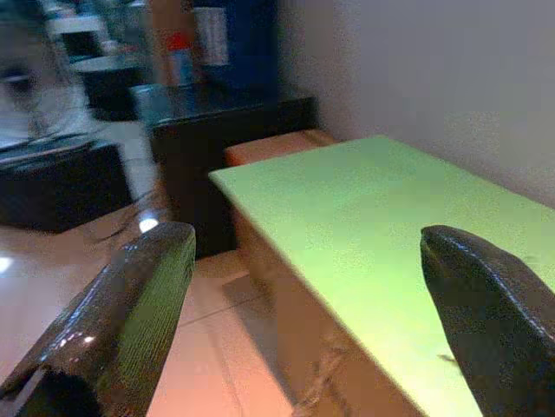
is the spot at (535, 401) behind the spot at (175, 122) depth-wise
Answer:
No
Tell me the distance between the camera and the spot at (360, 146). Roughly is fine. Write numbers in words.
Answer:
Eighty-one centimetres
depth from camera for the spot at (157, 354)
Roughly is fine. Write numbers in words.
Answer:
Eight centimetres
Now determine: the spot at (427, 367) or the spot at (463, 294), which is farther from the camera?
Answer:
The spot at (427, 367)
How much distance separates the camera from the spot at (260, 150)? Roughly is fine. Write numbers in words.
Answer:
Ninety-eight centimetres
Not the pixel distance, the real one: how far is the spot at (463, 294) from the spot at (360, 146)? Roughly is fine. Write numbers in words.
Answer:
Seventy-seven centimetres
